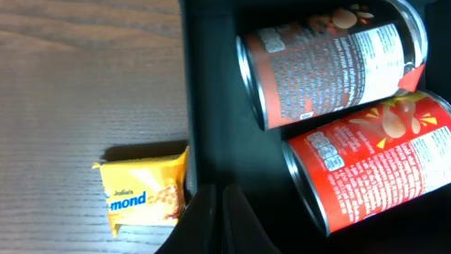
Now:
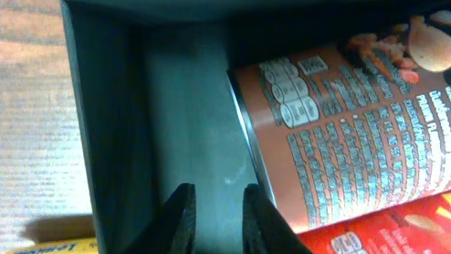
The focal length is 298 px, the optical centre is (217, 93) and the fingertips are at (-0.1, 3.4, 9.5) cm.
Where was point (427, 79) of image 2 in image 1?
[339, 31]
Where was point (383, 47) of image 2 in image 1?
[320, 19]
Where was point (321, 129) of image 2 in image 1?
[286, 54]
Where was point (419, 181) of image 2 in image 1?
[338, 85]
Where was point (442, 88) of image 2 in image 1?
[346, 35]
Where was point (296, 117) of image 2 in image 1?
[273, 48]
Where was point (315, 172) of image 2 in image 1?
[283, 75]
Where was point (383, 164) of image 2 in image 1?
[318, 72]
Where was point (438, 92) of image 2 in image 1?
[344, 37]
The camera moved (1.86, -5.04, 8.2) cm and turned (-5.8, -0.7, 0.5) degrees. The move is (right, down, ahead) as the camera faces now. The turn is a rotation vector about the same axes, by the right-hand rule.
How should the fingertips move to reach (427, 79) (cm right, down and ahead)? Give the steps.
Match in image 1: (339, 31)
Lens distortion: small
Corrected for the turn = (339, 31) rotated by (5.8, 0.7, -0.5) degrees = (346, -3)
Shift in y = -3 - 79 = -82 px
Pixels from centre = -3 - 93 = -96 px
Depth = (focal length * move down - pixels from centre * move ahead) / shift = (298 * (-5.04) - (-96) * 8.2) / (-82) = (-1501.92 - (-787.2)) / (-82) = -714.72 / (-82) = 8.7 cm
Right of the camera = (x - centre x) * depth / focal length = (427 - 217) * 8.7 / 298 = 6.1 cm
Down from the camera = (y - centre y) * depth / focal length = (79 - 93) * 8.7 / 298 = -0.4 cm
Offset = (right, down, depth) - fingertips = (6.1, -0.4, 8.7) - (-0.1, 3.4, 9.5) = (6.2, -3.8, -0.8) cm
Between the fingers? no
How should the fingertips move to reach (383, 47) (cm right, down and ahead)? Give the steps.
Match in image 1: (320, 19)
Lens distortion: small
Corrected for the turn = (320, 19) rotated by (5.8, 0.7, -0.5) degrees = (327, -15)
Shift in y = -15 - 47 = -62 px
Pixels from centre = -15 - 93 = -108 px
Depth = (focal length * move down - pixels from centre * move ahead) / shift = (298 * (-5.04) - (-108) * 8.2) / (-62) = (-1501.92 - (-885.6)) / (-62) = -616.32 / (-62) = 9.9 cm
Right of the camera = (x - centre x) * depth / focal length = (383 - 217) * 9.9 / 298 = 5.5 cm
Down from the camera = (y - centre y) * depth / focal length = (47 - 93) * 9.9 / 298 = -1.5 cm
Offset = (right, down, depth) - fingertips = (5.5, -1.5, 9.9) - (-0.1, 3.4, 9.5) = (5.6, -4.9, 0.4) cm
Between the fingers? no
